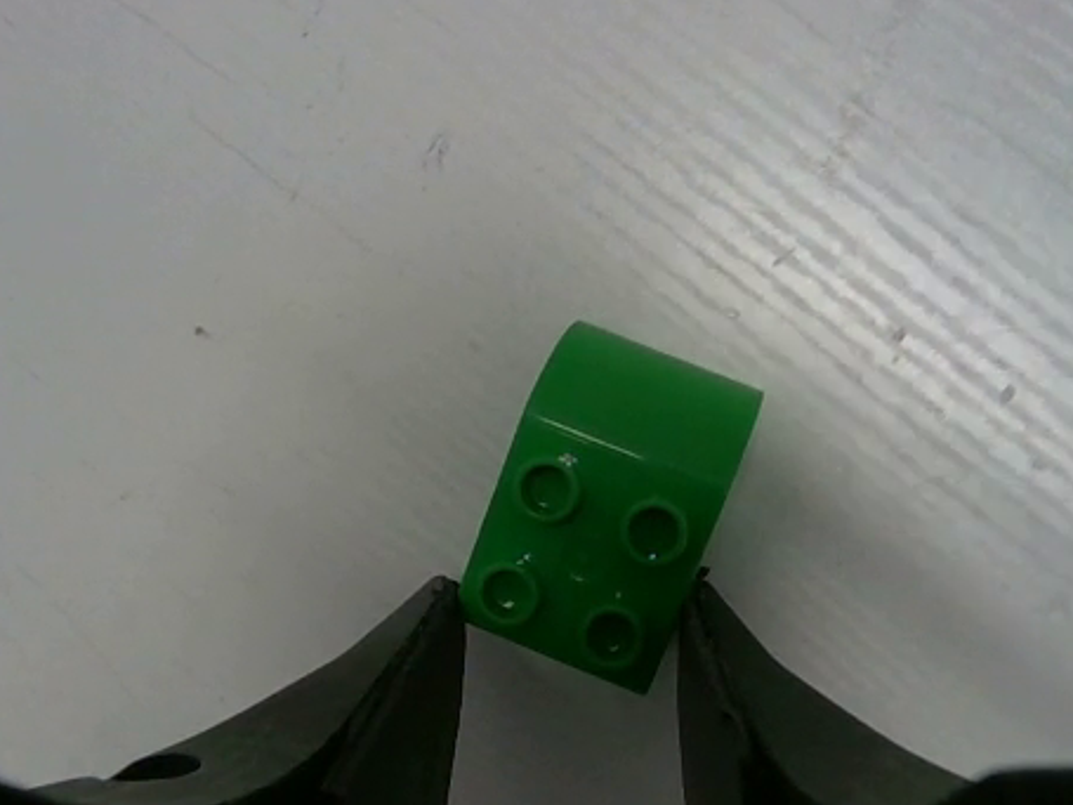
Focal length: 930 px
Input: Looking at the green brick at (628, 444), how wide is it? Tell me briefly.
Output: 3.0 cm or so.
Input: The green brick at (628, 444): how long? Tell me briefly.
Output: Roughly 4.7 cm.
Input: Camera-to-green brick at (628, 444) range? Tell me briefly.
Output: Looks like 12.8 cm.
